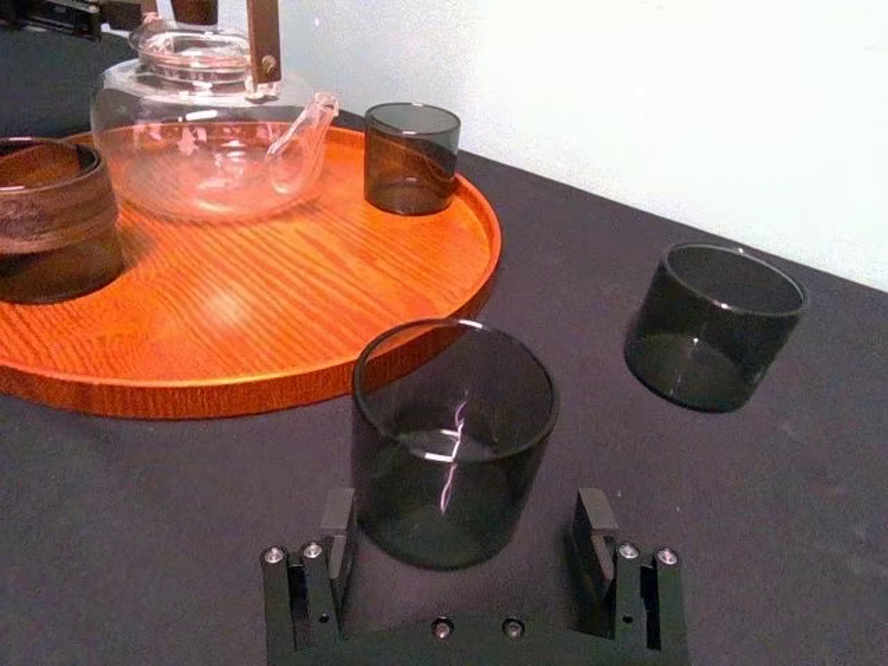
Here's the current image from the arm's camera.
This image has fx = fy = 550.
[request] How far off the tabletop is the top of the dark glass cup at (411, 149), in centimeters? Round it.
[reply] 6 cm
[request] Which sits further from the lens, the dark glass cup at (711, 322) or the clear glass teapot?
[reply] the clear glass teapot
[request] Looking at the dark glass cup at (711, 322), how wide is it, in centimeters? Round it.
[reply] 6 cm
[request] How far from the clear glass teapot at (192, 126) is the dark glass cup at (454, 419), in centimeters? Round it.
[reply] 23 cm
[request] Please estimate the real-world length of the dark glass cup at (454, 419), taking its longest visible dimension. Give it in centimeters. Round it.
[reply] 9 cm
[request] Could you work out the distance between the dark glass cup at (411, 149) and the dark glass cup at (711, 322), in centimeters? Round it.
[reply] 22 cm
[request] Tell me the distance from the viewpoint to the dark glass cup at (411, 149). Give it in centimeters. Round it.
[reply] 36 cm
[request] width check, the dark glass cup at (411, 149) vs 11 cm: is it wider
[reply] no
